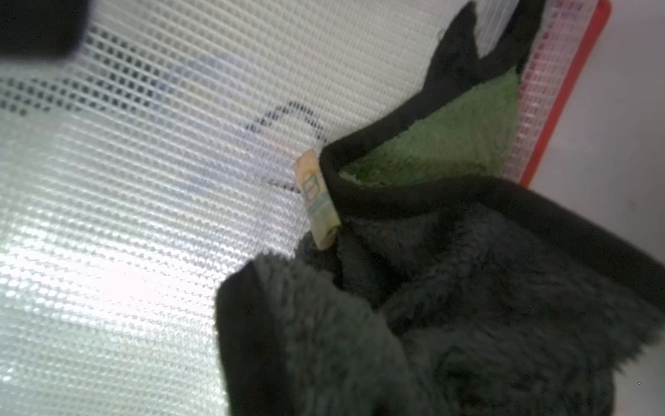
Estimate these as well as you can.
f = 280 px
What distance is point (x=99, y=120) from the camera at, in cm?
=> 10.6cm
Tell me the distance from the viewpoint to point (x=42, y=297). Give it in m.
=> 0.112m
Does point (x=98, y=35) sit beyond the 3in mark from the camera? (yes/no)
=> Yes
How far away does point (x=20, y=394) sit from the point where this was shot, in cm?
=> 11.6cm
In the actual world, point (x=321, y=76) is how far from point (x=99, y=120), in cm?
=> 8.6cm
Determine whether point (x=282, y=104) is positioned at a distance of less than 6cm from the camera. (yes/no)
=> No
